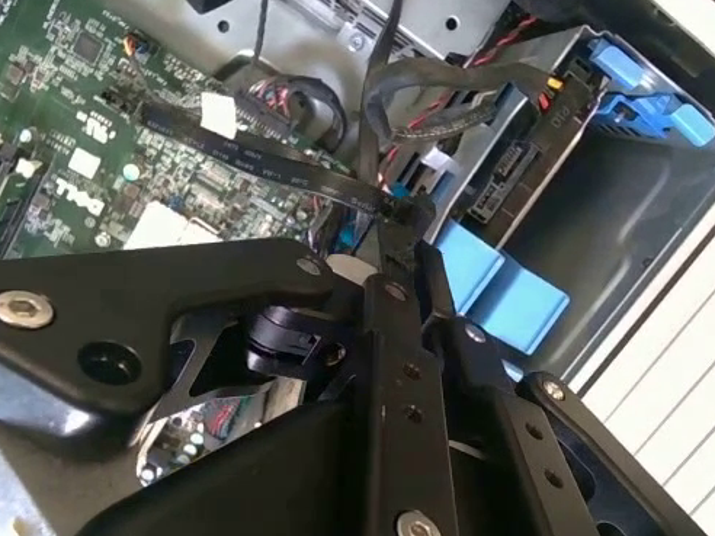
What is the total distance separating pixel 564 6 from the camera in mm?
189

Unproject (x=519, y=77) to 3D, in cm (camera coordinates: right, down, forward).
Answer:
(4.8, -5.7, 17.1)

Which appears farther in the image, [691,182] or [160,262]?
[691,182]

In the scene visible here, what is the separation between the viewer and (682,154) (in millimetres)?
216

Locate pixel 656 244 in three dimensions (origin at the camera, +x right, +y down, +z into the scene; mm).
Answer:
(107, -8, 201)

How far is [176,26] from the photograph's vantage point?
302mm

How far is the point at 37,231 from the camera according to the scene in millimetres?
316

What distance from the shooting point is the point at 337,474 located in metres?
0.076

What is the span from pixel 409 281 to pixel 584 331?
105mm

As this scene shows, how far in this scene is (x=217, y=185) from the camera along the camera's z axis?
1.033 ft

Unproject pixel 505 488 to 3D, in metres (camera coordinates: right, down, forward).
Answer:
(0.021, 0.032, 0.082)

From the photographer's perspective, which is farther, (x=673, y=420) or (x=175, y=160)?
(x=673, y=420)

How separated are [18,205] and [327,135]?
0.165 metres

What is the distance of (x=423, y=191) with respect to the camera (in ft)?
0.815

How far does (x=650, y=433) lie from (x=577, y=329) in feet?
0.798

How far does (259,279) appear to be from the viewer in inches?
3.95

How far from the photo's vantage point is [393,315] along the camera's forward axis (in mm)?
108

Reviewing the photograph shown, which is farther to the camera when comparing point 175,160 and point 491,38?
point 175,160

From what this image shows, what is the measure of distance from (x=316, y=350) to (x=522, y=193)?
113 millimetres

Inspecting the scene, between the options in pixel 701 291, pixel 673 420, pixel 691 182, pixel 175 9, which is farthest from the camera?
pixel 673 420

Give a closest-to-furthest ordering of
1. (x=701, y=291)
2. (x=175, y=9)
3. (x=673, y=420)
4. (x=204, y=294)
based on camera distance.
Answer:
(x=204, y=294)
(x=175, y=9)
(x=701, y=291)
(x=673, y=420)

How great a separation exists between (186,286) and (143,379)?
0.022 m
